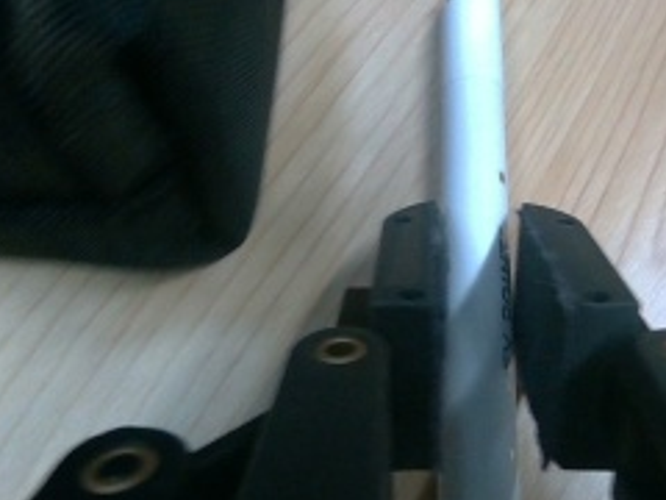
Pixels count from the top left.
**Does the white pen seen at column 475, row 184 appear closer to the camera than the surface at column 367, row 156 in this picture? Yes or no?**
yes

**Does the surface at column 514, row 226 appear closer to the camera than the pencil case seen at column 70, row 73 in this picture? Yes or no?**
no

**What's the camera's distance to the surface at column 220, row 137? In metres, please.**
Maybe 0.086 metres.

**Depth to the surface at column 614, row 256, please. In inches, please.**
About 4.3 inches.

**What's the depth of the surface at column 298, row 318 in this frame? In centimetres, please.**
That's 11.2 centimetres.

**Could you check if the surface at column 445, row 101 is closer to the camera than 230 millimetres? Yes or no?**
yes

